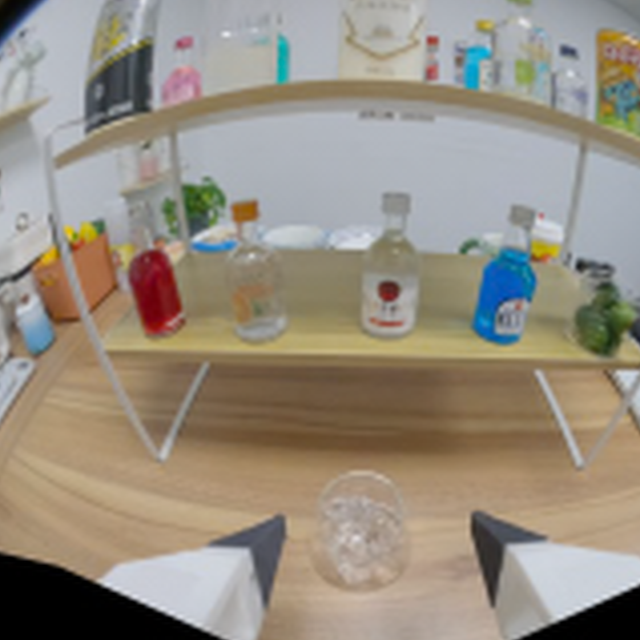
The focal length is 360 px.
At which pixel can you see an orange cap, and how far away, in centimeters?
(247, 211), 21.1 centimeters

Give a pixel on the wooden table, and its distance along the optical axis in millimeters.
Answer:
(163, 464), 344 millimeters

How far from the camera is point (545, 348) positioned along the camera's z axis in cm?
22.5

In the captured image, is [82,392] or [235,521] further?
[82,392]

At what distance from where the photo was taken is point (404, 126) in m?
1.698

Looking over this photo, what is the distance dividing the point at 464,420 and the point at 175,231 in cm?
134.0

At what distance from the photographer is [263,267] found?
0.223 meters

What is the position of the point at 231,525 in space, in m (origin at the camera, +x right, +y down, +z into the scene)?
(-0.090, 0.188, 0.282)

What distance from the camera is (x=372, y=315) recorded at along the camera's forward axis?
238 mm

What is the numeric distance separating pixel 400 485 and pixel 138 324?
29.0cm

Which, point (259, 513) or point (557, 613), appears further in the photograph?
point (259, 513)

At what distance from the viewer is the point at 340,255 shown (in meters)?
0.386

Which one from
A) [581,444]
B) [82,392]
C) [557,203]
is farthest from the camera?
[557,203]

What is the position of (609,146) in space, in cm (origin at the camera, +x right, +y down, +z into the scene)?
(17.4, -11.8, 14.2)

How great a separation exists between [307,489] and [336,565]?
112 millimetres

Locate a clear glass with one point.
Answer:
(360, 529)

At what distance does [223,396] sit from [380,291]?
291 mm

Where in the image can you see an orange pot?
(78, 271)

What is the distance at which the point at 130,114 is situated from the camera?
0.586 ft

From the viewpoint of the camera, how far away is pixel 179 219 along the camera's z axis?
40.3cm

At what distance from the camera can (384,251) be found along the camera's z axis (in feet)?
0.709

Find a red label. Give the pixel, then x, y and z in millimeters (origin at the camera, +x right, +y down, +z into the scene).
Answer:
(388, 275), at (42, -28, 218)
